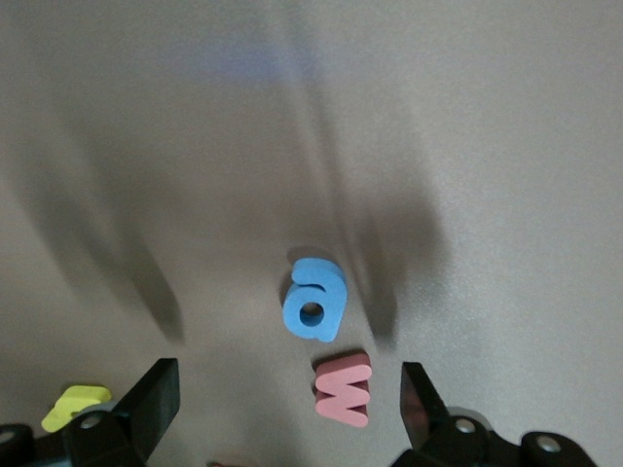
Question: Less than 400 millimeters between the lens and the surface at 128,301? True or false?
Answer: True

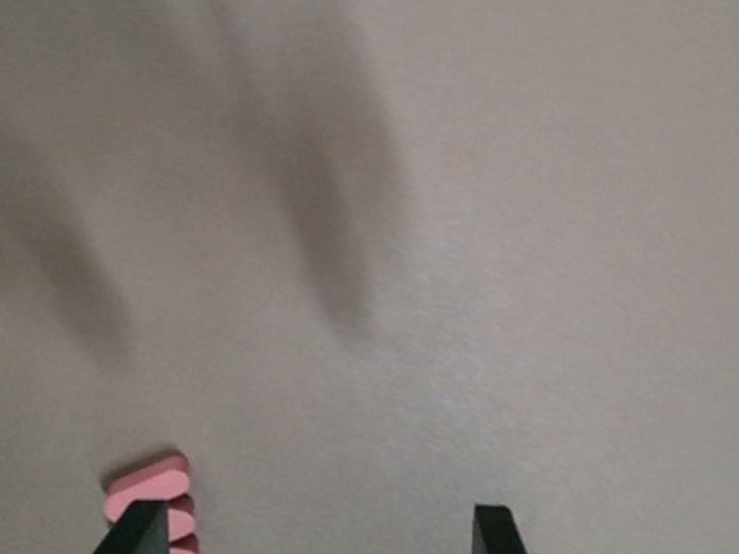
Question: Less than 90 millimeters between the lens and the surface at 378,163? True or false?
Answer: False

